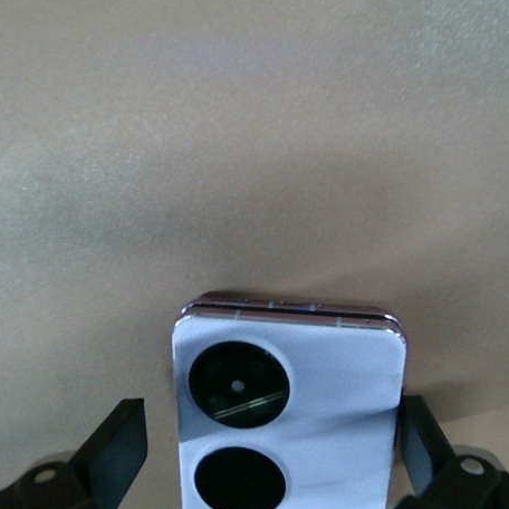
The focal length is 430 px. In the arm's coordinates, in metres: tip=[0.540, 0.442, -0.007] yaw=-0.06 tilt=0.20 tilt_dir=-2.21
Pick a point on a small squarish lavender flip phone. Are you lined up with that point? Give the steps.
Small squarish lavender flip phone: pixel (290, 414)
Going straight down, the gripper lands at: (273, 404)
Error right in the image ≈ 0.009 m
Error up in the image ≈ 0.012 m (as if seen from straight overhead; perspective puts the point's pixel below the landing spot)
Image right, in the arm's axes = (cos(yaw), sin(yaw)) = (cos(-0.06), sin(-0.06)) = (0.998, -0.060)
Image up, in the arm's axes = (-sin(yaw), cos(yaw)) = (0.060, 0.998)
Move = error right × image right + error up × image up = 0.009 × (0.998, -0.060) + 0.012 × (0.060, 0.998) = (0.010, 0.011) m
Target = tip + move = (0.540, 0.442) + (0.010, 0.011) = (0.550, 0.453) m
Distance to move = √(0.010² + 0.011²) = 0.015 m
Lined up (within 0.02 m)? 0.015 < 0.02, so yes
